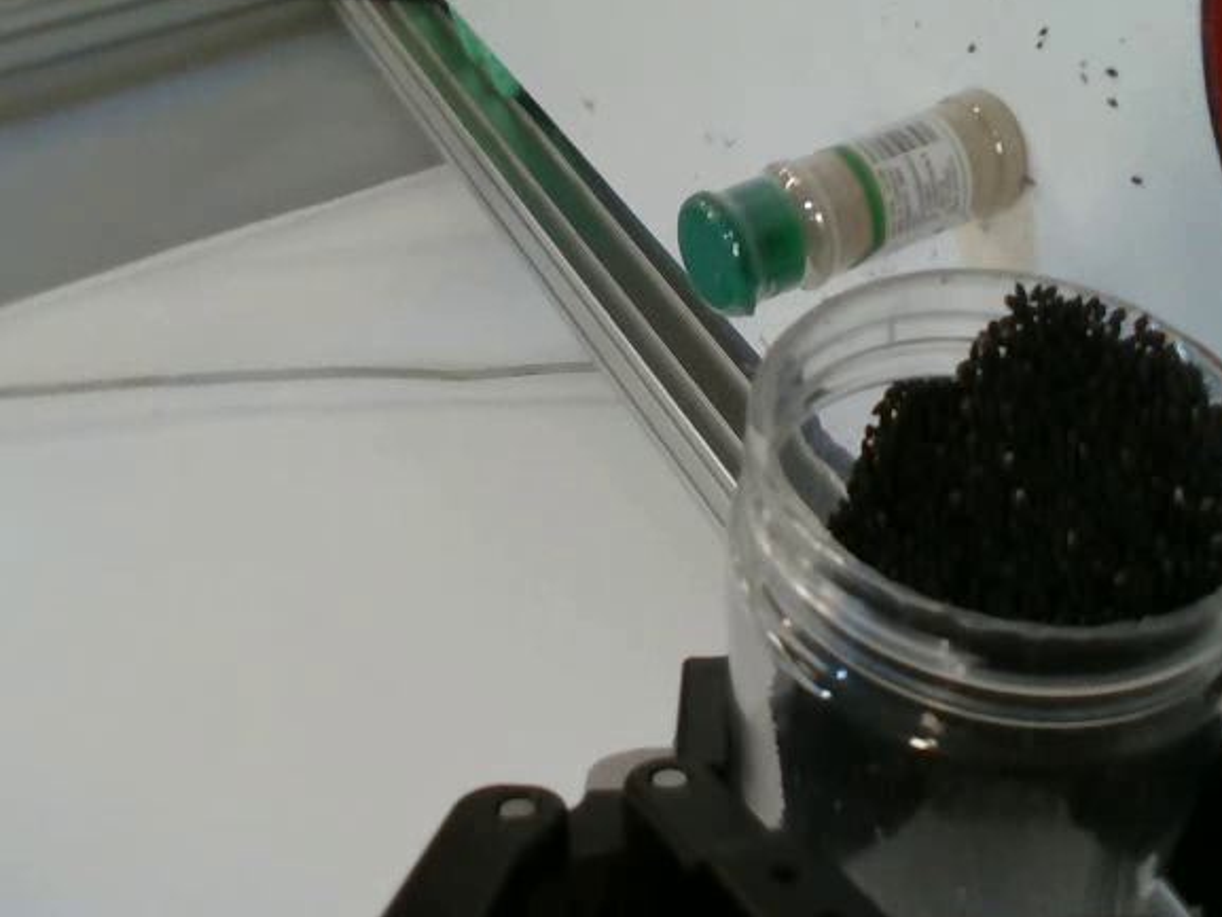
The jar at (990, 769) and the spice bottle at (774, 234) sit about 244 mm from each other.
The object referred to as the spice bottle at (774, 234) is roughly 110 mm long.
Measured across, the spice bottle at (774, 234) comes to 34 mm.
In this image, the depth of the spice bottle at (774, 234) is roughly 359 mm.
